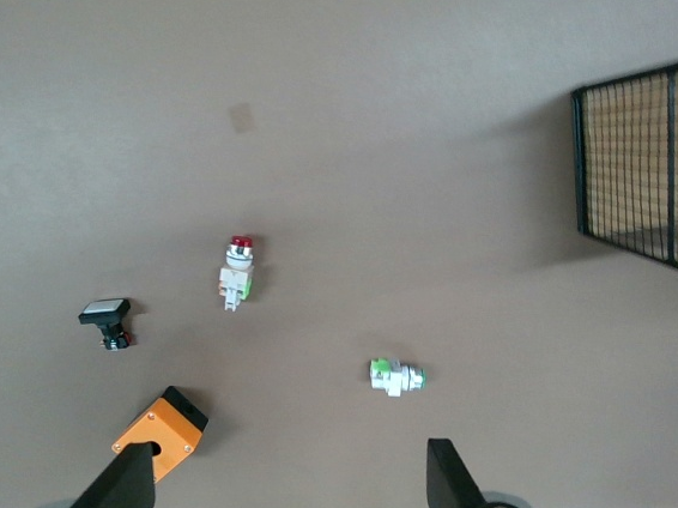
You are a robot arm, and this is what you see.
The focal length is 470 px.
### Under 1 metre from my fingertips to the orange box located at (170, 423)? Write 1 for yes and 0 for no.
1

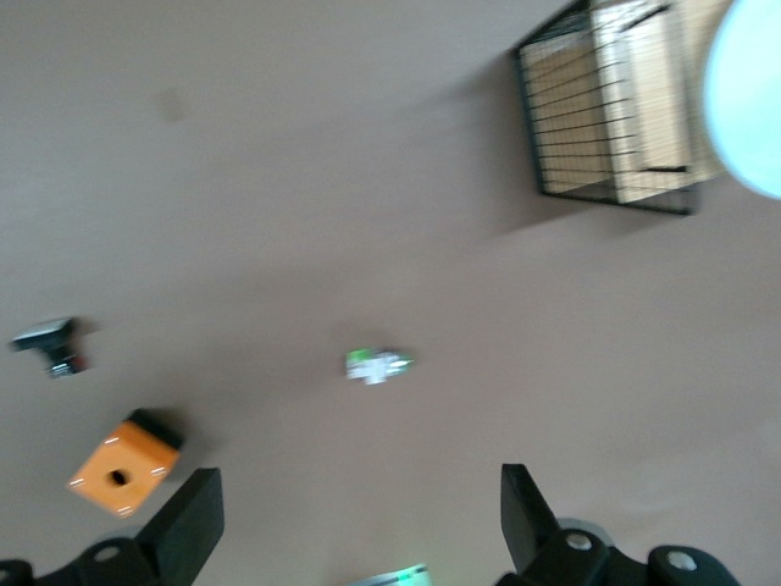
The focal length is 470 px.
### Under 0.59 metres from my fingertips to the orange box located at (137, 457)? Write 1 for yes and 0 for no.
1

